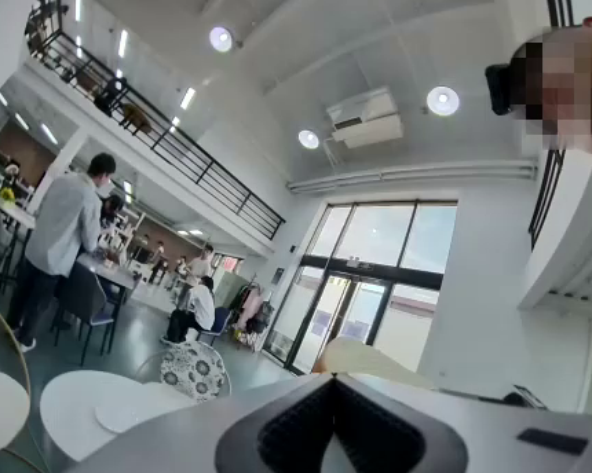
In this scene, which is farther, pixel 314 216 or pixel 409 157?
pixel 314 216

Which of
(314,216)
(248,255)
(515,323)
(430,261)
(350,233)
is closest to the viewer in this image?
(515,323)

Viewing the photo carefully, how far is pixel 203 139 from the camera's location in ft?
16.142

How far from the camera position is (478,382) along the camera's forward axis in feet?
5.416

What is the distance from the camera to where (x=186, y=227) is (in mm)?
6821

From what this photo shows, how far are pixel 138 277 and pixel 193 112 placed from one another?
4703 millimetres

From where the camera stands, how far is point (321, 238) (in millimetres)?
5548

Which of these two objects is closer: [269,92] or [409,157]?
[409,157]

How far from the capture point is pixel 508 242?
7.503ft

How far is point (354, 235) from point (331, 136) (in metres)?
2.588

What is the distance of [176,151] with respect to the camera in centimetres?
458.2

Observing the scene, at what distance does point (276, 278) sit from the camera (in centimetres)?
536.9

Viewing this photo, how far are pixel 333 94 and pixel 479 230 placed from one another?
425.1cm

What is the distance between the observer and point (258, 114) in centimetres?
554.4

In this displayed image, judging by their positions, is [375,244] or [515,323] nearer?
[515,323]

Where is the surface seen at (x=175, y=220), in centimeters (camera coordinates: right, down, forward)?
(-415.4, -63.8, 692.5)

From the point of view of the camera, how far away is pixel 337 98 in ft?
14.869

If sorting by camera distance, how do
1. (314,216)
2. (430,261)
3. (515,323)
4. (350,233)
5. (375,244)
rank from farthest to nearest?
(314,216), (350,233), (375,244), (430,261), (515,323)

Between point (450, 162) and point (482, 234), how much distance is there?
1643 mm

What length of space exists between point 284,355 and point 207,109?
20.894ft

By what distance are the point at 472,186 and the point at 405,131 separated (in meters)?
1.934

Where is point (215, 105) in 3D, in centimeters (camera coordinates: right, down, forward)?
(-210.8, -341.2, 501.5)

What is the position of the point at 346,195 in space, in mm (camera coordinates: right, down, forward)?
(1278, -1077, 5325)
